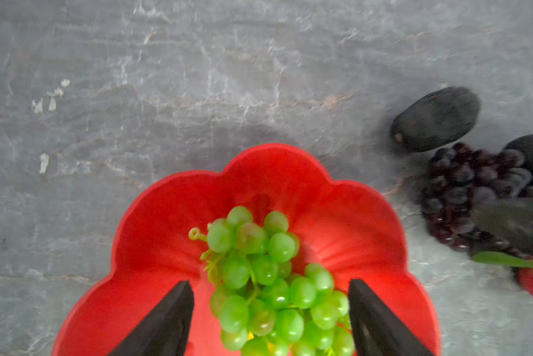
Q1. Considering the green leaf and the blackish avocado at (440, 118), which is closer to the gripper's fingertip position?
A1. the blackish avocado

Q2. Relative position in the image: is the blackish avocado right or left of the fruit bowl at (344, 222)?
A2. right

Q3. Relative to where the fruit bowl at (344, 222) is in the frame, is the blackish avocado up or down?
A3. up

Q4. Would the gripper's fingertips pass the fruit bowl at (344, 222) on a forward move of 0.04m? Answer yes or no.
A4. no

